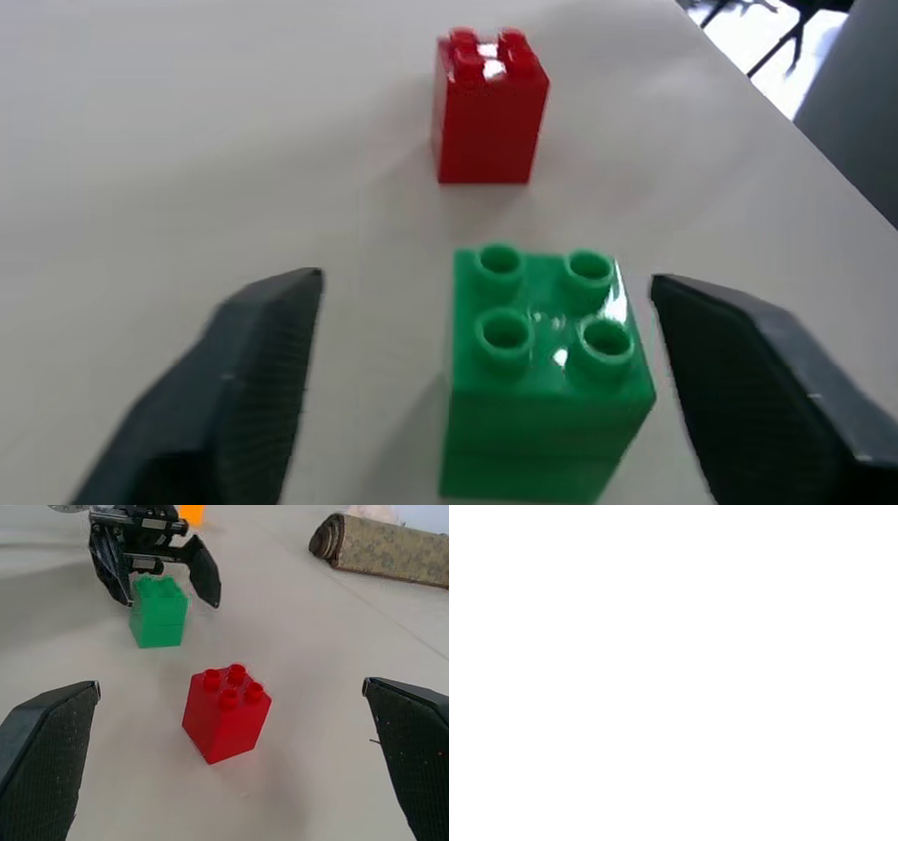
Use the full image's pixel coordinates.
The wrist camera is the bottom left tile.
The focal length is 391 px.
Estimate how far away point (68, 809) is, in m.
0.080
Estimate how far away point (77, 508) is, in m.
0.339
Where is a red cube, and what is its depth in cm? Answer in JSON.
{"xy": [226, 712], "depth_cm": 18.0}
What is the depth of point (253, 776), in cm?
19.6
